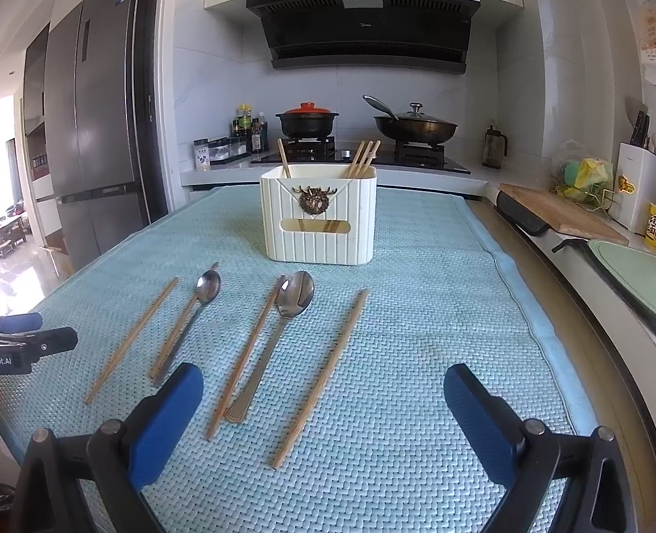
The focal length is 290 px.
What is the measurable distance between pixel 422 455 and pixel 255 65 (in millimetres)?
1593

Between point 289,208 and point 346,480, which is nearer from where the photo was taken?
point 346,480

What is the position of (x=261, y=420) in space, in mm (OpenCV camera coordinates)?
(-50, 116, 196)

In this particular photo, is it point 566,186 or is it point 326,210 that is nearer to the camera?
point 326,210

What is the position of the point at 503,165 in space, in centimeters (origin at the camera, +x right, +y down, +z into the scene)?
(76.3, -44.8, 105.6)

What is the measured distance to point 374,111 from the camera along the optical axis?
121.4 cm

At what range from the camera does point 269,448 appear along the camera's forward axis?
175 millimetres

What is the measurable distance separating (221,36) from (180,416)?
1455 mm

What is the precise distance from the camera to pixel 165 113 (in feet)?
2.539

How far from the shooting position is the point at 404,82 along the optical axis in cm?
111.8

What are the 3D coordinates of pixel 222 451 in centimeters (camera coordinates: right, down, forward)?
(-7.5, 13.2, 16.8)

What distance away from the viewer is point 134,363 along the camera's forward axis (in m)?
0.236

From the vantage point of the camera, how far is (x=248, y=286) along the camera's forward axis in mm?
363

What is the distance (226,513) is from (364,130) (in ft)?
4.637

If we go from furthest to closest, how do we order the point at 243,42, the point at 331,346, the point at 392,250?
the point at 243,42 > the point at 392,250 > the point at 331,346

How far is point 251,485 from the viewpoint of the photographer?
5.77 inches

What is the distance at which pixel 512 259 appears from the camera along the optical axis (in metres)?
0.417

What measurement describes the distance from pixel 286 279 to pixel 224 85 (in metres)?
1.173

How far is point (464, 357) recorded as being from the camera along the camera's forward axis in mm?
248

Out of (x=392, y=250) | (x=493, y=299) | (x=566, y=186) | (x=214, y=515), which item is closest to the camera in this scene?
(x=214, y=515)

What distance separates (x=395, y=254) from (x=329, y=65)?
1168mm

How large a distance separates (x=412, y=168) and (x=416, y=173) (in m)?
0.074
